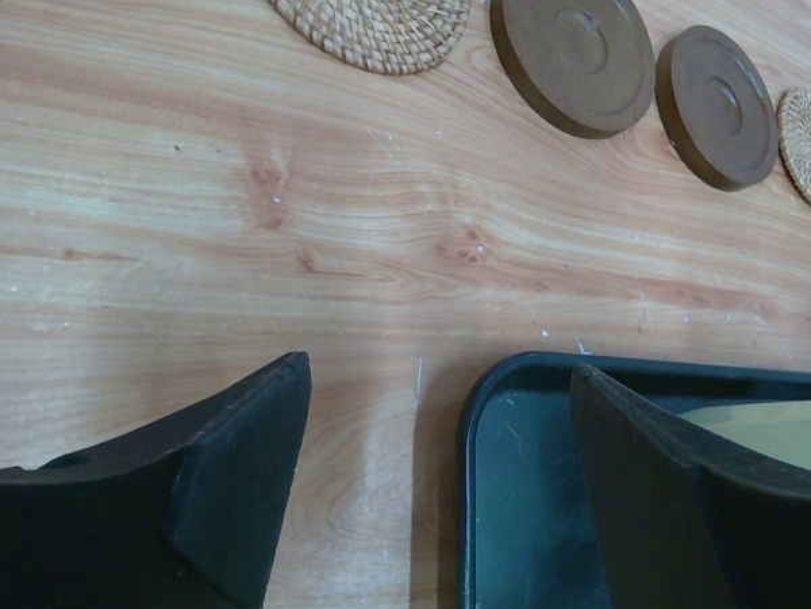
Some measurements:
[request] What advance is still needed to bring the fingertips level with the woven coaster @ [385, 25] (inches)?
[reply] 6.4 in
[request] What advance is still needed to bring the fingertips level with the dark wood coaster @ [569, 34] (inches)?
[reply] 8.5 in
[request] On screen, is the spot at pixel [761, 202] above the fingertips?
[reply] yes
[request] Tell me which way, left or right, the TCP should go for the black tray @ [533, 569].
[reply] right
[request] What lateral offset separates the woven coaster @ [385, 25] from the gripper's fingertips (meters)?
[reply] left 0.027 m
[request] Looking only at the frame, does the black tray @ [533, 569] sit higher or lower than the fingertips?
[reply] lower
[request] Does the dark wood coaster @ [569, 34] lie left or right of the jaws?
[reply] right
